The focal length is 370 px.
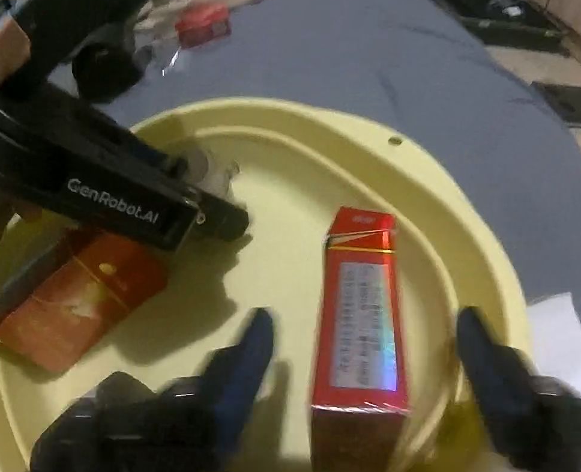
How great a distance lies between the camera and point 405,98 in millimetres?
300

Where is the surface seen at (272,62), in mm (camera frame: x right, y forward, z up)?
(-24, 356, 175)

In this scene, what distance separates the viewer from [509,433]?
6.4cm

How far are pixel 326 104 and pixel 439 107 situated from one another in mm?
96

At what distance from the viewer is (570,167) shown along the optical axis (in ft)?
0.778

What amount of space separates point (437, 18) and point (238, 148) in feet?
1.160

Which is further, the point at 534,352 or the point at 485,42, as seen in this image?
the point at 485,42

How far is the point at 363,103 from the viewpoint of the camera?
30.2 centimetres

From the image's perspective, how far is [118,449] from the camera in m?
0.064

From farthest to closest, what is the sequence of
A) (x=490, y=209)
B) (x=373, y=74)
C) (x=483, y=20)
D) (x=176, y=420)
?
(x=483, y=20) → (x=373, y=74) → (x=490, y=209) → (x=176, y=420)

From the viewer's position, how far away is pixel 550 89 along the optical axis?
43.02 inches

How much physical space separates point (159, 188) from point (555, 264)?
21.8cm

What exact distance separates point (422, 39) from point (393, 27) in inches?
1.69

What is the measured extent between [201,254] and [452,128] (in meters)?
0.214

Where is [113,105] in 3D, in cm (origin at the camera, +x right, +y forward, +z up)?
(-18.9, 34.4, 12.8)

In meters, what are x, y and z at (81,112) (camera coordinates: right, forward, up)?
(-0.087, 0.130, 0.047)

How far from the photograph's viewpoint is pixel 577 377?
0.147 m

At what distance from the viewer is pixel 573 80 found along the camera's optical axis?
1.196 m

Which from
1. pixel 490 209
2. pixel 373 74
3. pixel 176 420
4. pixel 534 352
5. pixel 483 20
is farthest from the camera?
pixel 483 20

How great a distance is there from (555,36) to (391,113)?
5.696ft

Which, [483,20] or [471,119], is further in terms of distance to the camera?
[483,20]

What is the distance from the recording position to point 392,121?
284mm

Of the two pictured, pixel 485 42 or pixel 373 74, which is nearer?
pixel 373 74
